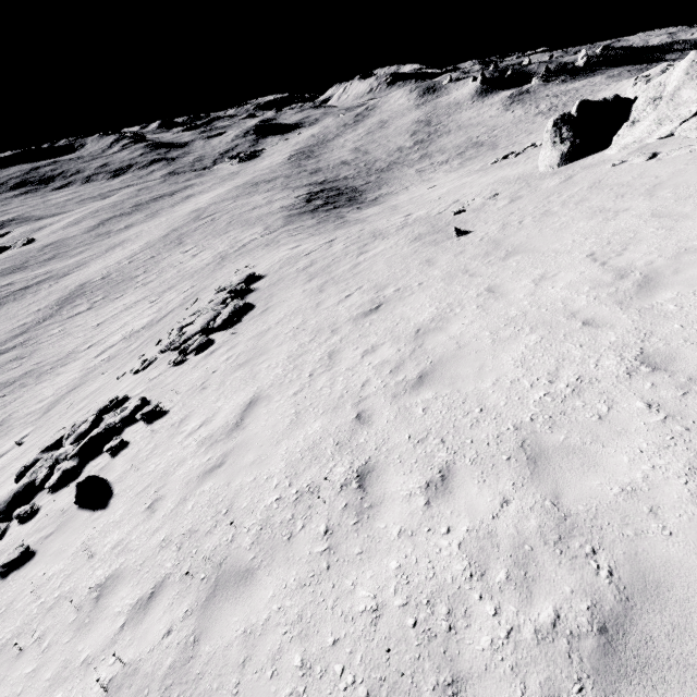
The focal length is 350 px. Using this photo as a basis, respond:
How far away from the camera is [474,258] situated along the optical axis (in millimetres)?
10812

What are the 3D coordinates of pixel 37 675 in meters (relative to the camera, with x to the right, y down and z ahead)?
(-3.95, 4.16, 4.43)

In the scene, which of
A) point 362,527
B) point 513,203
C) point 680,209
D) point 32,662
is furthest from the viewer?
point 513,203

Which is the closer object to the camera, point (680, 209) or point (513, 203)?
point (680, 209)

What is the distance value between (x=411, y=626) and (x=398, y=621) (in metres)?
0.13

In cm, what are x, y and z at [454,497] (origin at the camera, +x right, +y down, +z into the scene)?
(126, 177, 414)

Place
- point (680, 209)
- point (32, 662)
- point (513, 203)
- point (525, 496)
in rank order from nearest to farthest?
point (525, 496) → point (32, 662) → point (680, 209) → point (513, 203)

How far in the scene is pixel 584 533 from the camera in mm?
3326

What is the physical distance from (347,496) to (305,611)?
54.9 inches

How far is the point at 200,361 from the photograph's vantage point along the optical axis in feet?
40.7

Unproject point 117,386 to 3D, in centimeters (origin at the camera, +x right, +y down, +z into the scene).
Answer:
(-1049, 170, 1580)

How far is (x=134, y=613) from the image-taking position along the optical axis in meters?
4.57

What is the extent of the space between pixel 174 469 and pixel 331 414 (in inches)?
140

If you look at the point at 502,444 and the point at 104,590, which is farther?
the point at 104,590

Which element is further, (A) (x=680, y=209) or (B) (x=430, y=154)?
(B) (x=430, y=154)

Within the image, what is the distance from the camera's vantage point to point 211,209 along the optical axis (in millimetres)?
52188

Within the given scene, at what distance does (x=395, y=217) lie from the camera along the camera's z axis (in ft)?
79.1

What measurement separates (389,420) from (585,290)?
4.71 metres

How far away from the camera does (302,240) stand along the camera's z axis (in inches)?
1016

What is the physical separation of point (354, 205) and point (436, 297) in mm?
31873

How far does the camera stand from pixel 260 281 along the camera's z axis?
19.1 metres

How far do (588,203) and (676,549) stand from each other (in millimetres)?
11291

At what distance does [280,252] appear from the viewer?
2391 centimetres
